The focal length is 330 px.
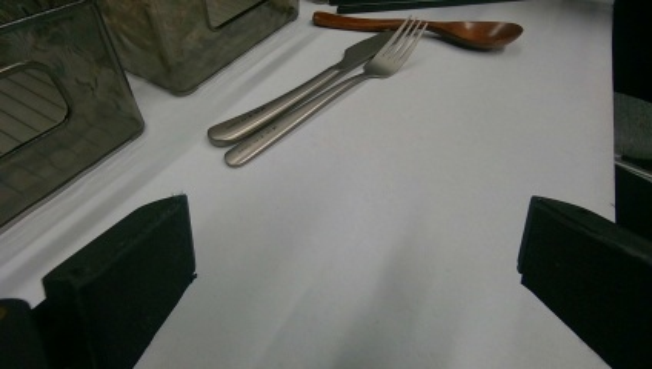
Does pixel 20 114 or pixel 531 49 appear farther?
pixel 531 49

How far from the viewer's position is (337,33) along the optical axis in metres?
0.293

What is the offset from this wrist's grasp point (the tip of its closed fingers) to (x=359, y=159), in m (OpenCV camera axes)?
(0.010, -0.023, 0.089)

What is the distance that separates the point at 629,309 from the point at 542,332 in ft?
0.344

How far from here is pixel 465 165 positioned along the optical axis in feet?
0.679

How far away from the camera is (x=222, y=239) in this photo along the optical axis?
163 millimetres

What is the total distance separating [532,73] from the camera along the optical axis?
27.9cm

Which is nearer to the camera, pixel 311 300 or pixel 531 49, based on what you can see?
pixel 311 300

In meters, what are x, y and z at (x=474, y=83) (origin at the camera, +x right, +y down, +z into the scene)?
(0.117, -0.079, 0.262)

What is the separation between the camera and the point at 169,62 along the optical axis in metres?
0.204

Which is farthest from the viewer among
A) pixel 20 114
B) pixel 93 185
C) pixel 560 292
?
pixel 93 185

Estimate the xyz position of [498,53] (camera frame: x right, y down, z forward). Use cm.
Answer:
(15.3, -11.7, 29.5)

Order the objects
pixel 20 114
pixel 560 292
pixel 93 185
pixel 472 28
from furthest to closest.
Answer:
pixel 472 28 > pixel 93 185 > pixel 20 114 > pixel 560 292

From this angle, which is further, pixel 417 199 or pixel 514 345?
pixel 417 199

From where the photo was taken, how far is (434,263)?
16.4 centimetres

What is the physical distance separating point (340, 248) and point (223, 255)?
56mm

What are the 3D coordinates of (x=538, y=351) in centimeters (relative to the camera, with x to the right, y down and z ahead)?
(9.2, 7.2, 14.3)

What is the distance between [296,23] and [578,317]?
11.61 inches

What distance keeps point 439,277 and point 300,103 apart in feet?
0.459

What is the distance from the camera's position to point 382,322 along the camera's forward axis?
0.145m

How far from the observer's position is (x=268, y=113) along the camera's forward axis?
21.5 cm

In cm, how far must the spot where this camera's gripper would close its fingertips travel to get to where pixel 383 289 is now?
6.0

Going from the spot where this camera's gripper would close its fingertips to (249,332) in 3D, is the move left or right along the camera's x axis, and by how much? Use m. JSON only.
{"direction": "left", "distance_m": 0.041}

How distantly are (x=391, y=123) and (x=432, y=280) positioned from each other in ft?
0.359

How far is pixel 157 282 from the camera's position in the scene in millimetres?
71

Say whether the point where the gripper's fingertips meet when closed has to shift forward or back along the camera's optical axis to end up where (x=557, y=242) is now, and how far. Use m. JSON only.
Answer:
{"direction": "back", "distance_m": 0.039}

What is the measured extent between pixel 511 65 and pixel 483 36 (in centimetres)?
3.4
